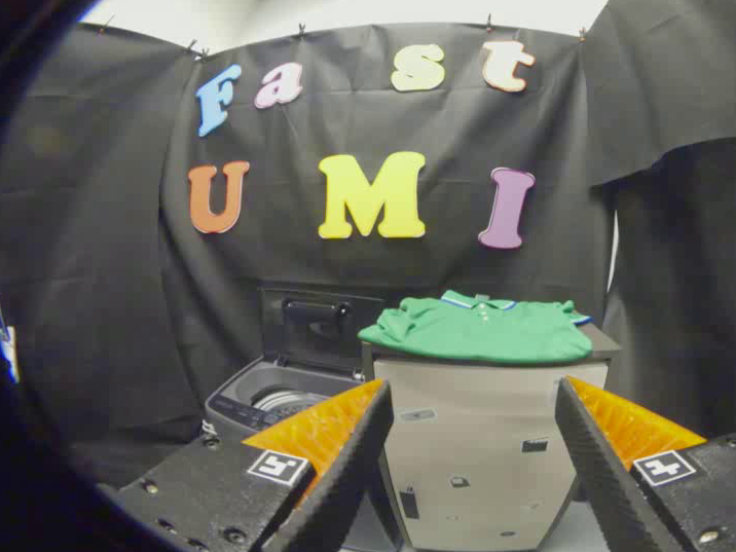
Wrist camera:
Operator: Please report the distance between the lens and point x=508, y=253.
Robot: Approximately 0.990m
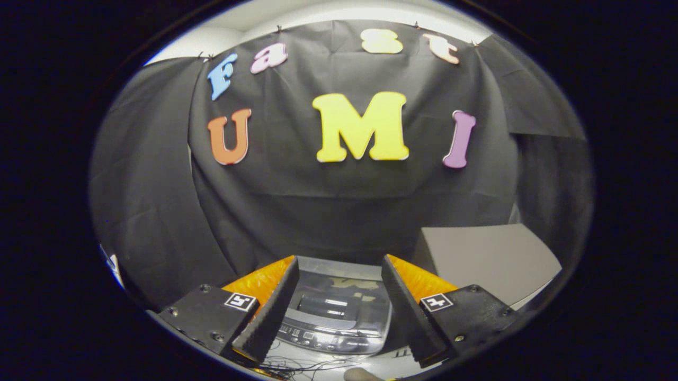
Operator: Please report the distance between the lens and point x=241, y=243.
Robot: Approximately 0.910m
